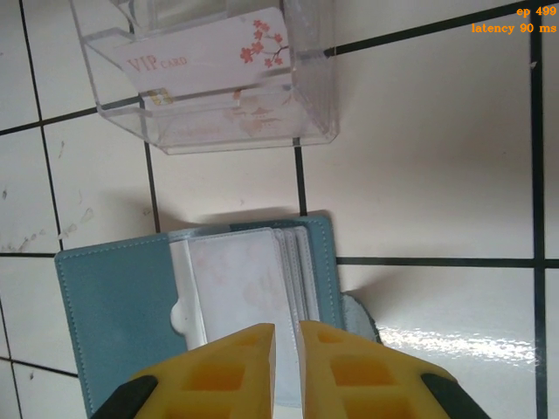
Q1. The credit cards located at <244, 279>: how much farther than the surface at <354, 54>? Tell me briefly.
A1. I'd say 1.1 inches.

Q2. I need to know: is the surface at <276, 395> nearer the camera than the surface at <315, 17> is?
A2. No.

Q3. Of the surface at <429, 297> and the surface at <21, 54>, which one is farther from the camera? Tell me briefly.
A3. The surface at <21, 54> is the more distant one.

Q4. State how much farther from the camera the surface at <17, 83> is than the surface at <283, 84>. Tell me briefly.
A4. It's 4.4 inches deeper.

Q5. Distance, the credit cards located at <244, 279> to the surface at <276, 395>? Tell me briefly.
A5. I'd say 2.6 inches.

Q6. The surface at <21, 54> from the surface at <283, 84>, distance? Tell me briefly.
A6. I'd say 8.9 inches.

